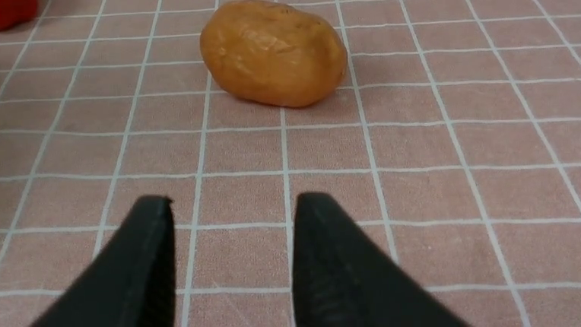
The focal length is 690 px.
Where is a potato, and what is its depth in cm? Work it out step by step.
Position in the image: (273, 51)
Endpoints: (200, 36), (345, 71)
Apparent span = sqrt((345 - 200)^2 + (71 - 36)^2) = 149 px
Physical span: about 9.0 cm
Distance from the camera = focal length * physical span / apparent span = 690 * 9.0 / 149 = 41.7 cm
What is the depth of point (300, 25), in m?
0.396
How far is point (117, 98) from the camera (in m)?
0.444
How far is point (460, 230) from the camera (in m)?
0.327
